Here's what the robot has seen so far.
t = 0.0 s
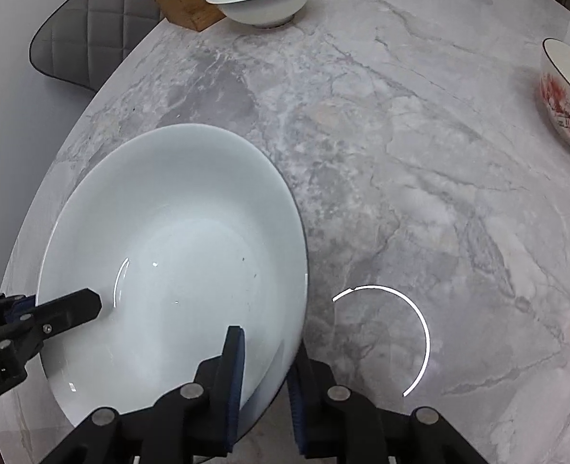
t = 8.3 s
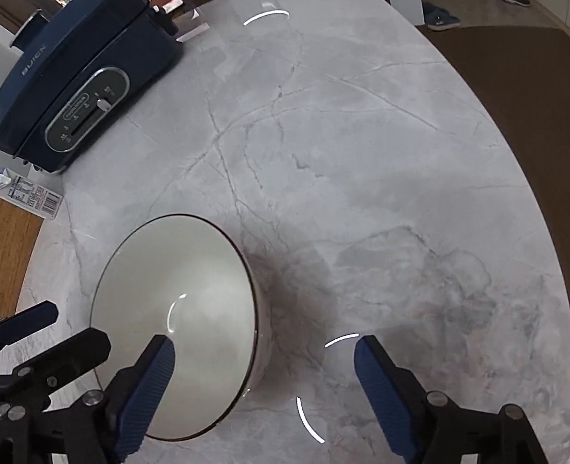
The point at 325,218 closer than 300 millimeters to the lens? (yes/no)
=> yes
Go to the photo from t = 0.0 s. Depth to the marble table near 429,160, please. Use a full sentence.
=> The photo places the marble table near 429,160 at a depth of 182 millimeters.
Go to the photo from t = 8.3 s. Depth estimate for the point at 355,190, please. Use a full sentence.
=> Along the camera's viewing axis, the point at 355,190 is 194 millimeters out.
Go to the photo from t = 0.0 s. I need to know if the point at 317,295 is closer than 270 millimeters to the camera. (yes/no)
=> yes
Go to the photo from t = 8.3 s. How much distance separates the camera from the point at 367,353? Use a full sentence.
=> The distance from the camera to the point at 367,353 comes out to 107 millimeters.
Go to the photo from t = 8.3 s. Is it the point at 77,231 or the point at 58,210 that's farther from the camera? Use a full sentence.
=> Between the point at 77,231 and the point at 58,210, the more distant from the lens is the point at 58,210.
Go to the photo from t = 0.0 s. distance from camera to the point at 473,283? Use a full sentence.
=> Looking through the camera, the point at 473,283 is about 147 millimeters away.
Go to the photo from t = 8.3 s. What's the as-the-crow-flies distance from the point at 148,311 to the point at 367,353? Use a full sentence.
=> The point at 148,311 and the point at 367,353 sit about 141 millimeters from each other.
